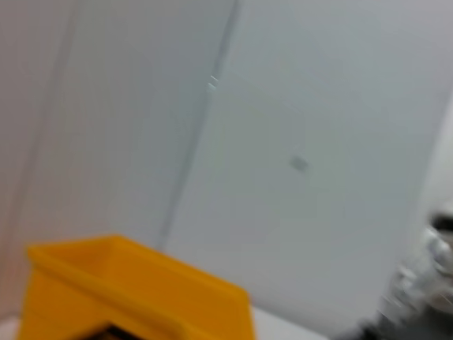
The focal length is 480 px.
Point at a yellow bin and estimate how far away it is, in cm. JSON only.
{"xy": [135, 282], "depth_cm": 55.8}
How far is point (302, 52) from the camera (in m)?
0.852
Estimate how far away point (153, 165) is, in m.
0.774
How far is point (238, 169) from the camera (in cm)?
87.2
